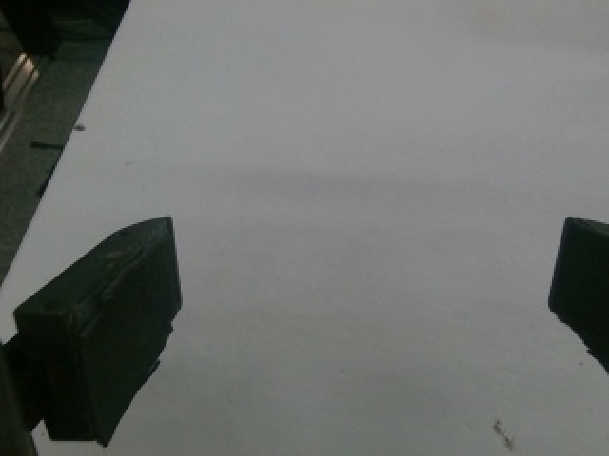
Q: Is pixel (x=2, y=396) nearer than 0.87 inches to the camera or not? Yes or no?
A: No.
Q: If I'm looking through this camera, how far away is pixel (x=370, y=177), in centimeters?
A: 16.7
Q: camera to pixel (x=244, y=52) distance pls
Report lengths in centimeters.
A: 21.0
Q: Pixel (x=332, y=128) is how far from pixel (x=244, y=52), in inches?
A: 2.7
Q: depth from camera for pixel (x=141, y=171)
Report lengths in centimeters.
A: 16.5
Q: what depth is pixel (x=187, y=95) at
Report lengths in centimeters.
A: 19.0
